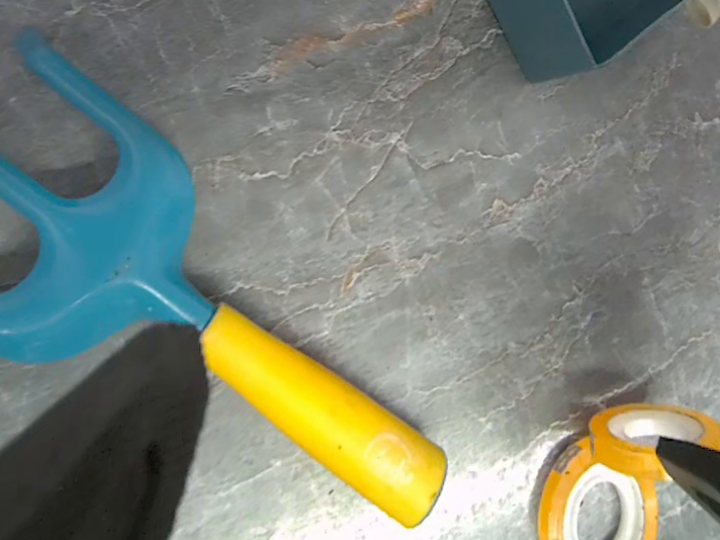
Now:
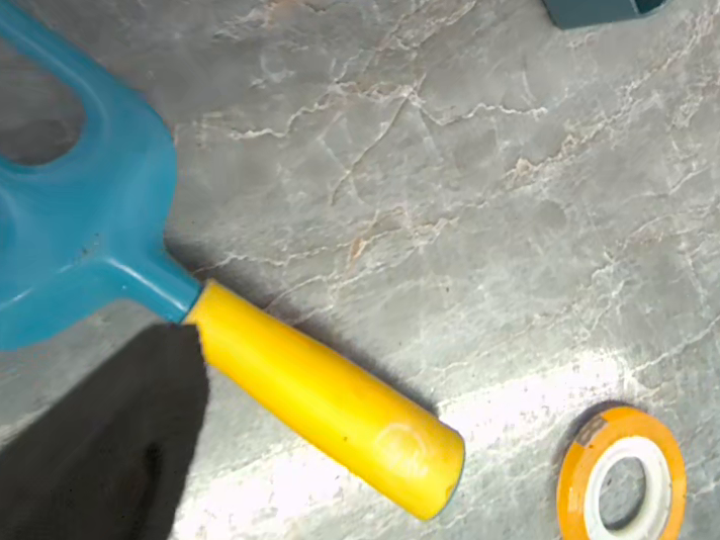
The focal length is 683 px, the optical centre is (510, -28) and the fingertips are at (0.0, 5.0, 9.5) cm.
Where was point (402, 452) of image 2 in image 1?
[390, 461]
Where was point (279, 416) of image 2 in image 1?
[279, 427]
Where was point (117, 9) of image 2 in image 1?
[145, 66]
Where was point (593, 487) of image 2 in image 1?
[571, 510]
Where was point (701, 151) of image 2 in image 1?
[661, 193]
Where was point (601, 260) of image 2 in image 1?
[570, 293]
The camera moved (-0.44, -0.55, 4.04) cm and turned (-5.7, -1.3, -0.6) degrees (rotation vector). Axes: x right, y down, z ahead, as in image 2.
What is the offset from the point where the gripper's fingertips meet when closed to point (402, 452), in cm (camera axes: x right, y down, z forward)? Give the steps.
Match in image 1: (390, 461)
Lens distortion: small
Without the rotation = (390, 461) rotated by (5.7, 1.3, 0.6) degrees = (408, 362)
Disparity in y = 362 − 452 = -90 px
Pixels from centre = 362 − (-28) = 390 px
Depth = (focal length × move down − pixels from centre × move ahead) / disparity = (683 × (-0.55) − 390 × 4.04) / (-90) = (-375.65 − 1575.6) / (-90) = -1951.25 / (-90) = 21.7 cm
Right of the camera ≈ -3.4 cm
Down from the camera ≈ 14.3 cm
From the fingertips = (right, down, depth) − fingertips = (-3.4, 14.3, 21.7) − (0.0, 5.0, 9.5) = (-3.4, 9.3, 12.2) cm
Between the fingers? no
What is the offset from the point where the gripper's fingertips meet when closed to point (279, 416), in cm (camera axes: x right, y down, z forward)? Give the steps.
Match in image 1: (279, 427)
Lens distortion: small
Without the rotation = (279, 427) rotated by (5.7, 1.3, 0.6) degrees = (305, 330)
Disparity in y = 330 − 416 = -86 px
Pixels from centre = 330 − (-28) = 358 px
Depth = (focal length × move down − pixels from centre × move ahead) / disparity = (683 × (-0.55) − 358 × 4.04) / (-86) = (-375.65 − 1446.32) / (-86) = -1821.97 / (-86) = 21.2 cm
Right of the camera ≈ -7.2 cm
Down from the camera ≈ 12.9 cm
From the fingertips = (right, down, depth) − fingertips = (-7.2, 12.9, 21.2) − (0.0, 5.0, 9.5) = (-7.2, 7.9, 11.7) cm
Between the fingers? no
